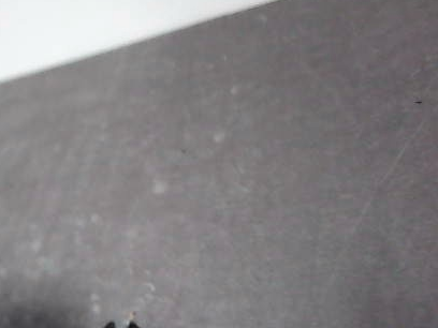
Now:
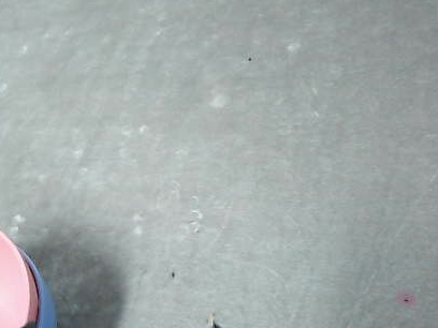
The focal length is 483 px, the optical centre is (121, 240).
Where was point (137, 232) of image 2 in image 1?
[95, 310]
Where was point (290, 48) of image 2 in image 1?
[216, 139]
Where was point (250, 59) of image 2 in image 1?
[183, 151]
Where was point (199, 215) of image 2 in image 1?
[151, 288]
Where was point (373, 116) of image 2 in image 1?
[293, 185]
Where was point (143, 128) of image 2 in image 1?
[95, 217]
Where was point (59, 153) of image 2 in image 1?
[18, 248]
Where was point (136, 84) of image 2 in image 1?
[86, 181]
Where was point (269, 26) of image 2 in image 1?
[197, 123]
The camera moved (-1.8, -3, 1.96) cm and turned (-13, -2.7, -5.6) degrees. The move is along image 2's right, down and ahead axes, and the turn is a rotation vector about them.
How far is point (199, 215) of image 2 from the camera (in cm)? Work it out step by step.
In image 1: (151, 288)
Lens distortion: small
With the camera's turn undone = (151, 288) rotated by (13, 2.7, 5.6) degrees = (175, 182)
Parallax in y = 182 - 215 = -33 px
Pixels from centre = 182 - 240 = -58 px
Depth = (focal length * move down - pixels from centre * move ahead) / parallax = (483 * (-3) - (-58) * 1.96) / (-33) = (-1449 - (-113.68)) / (-33) = -1335.32 / (-33) = 40.5 cm
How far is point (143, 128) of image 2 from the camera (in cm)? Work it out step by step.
In image 1: (95, 217)
Lens distortion: small
With the camera's turn undone = (95, 217) rotated by (13, 2.7, 5.6) degrees = (125, 103)
Parallax in y = 103 - 128 = -25 px
Pixels from centre = 103 - 240 = -137 px
Depth = (focal length * move down - pixels from centre * move ahead) / parallax = (483 * (-3) - (-137) * 1.96) / (-25) = (-1449 - (-268.52)) / (-25) = -1180.48 / (-25) = 47.2 cm
